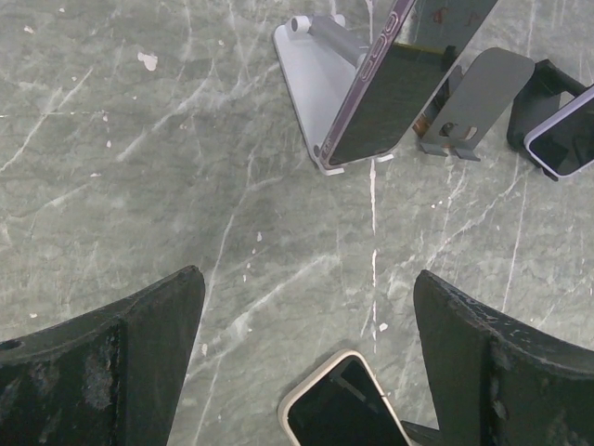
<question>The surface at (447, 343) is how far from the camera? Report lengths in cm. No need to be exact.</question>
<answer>10</answer>
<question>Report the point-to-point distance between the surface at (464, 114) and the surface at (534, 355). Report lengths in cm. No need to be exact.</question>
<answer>32</answer>
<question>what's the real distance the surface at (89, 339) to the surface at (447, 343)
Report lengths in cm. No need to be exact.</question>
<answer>9</answer>
